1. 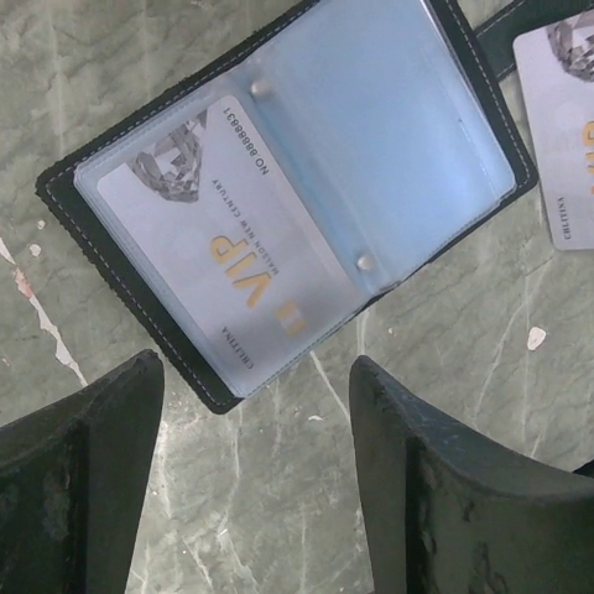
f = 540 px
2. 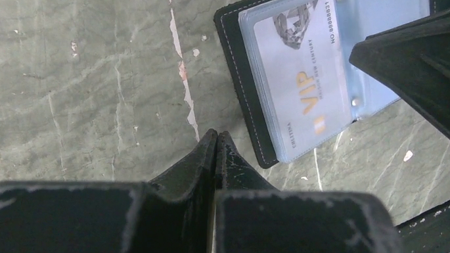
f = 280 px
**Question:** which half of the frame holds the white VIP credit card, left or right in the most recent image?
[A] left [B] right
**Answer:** B

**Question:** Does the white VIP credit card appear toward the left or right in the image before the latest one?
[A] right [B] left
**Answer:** B

